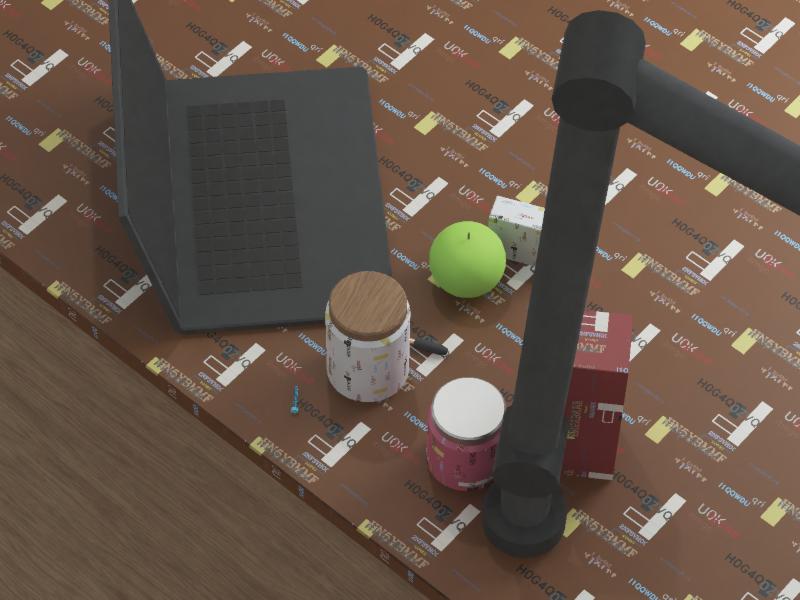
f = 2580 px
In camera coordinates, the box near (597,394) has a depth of 2.55 metres.
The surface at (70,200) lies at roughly 2.87 metres from the camera.
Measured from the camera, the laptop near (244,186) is 2.87 metres away.
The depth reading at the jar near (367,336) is 2.62 metres.
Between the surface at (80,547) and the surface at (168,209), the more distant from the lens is the surface at (80,547).
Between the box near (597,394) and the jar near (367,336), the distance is 0.25 metres.
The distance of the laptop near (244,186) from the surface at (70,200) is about 0.19 metres.
